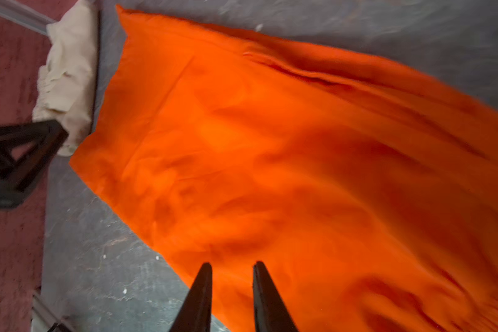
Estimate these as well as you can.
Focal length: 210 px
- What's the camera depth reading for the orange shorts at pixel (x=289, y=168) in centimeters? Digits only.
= 17.1
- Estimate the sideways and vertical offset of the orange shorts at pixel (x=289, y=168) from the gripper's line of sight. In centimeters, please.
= right: 5.2 and up: 0.2
